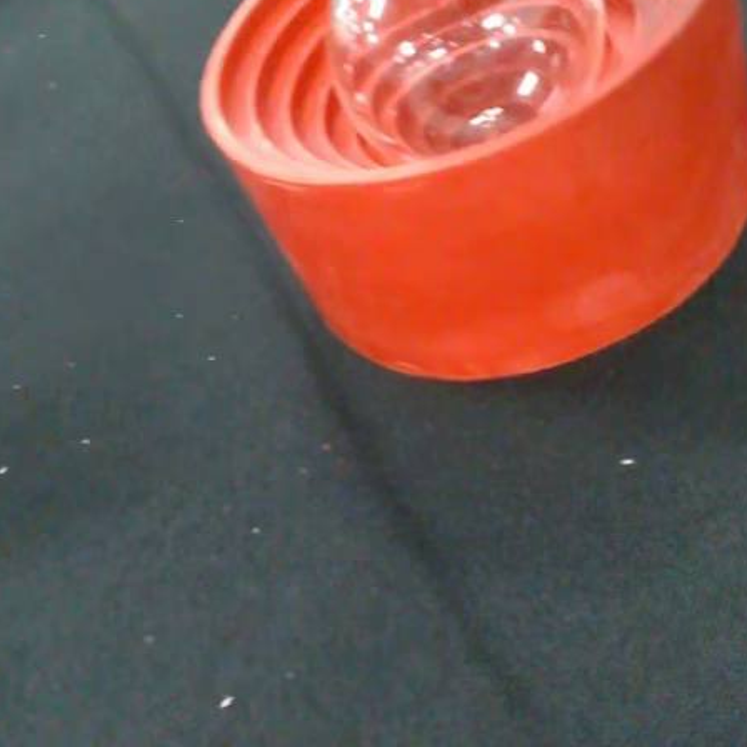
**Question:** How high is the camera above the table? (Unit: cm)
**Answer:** roughly 13.8 cm

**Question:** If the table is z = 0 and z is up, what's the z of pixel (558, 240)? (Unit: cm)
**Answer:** roughly 2.8 cm

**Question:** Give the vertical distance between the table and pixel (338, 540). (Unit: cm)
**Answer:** roughly 0.0 cm

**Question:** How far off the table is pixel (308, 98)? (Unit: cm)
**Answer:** roughly 3.5 cm

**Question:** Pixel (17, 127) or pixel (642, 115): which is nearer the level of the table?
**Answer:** pixel (17, 127)

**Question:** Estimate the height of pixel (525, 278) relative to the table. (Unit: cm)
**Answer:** roughly 2.3 cm

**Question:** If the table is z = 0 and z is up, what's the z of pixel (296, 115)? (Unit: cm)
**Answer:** roughly 3.7 cm

